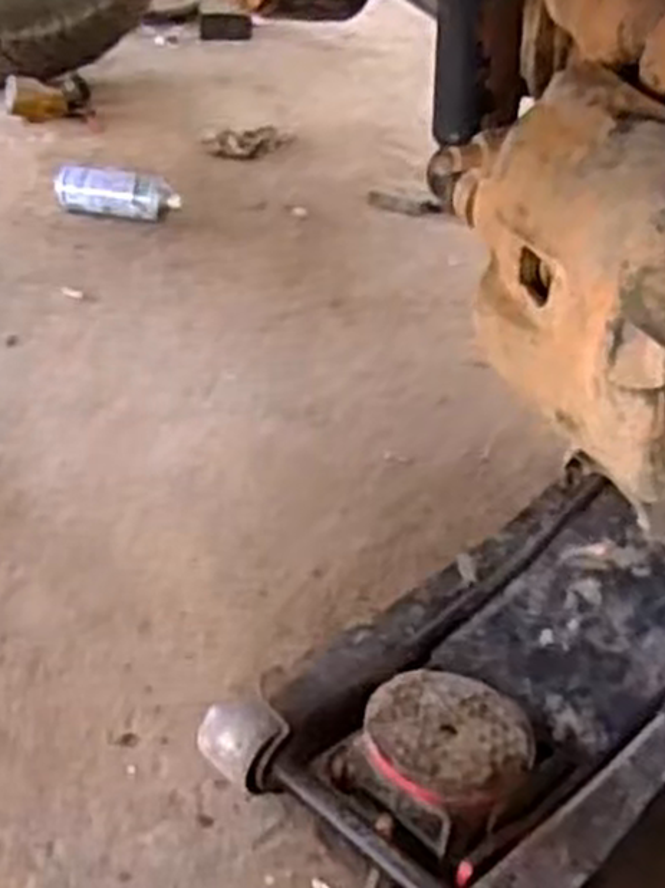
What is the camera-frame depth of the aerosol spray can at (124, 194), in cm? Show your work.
Edge pixels: (53, 184), (181, 202)
True size parallel to the image plane ≈ 19.3 cm
Apparent size = √((181 - 53)² + (202 - 184)²) = 129 px
Focal length ≈ 1130 px
Depth = focal length · true size / apparent size = 1130 · 19.3 / 129 = 169.1 cm
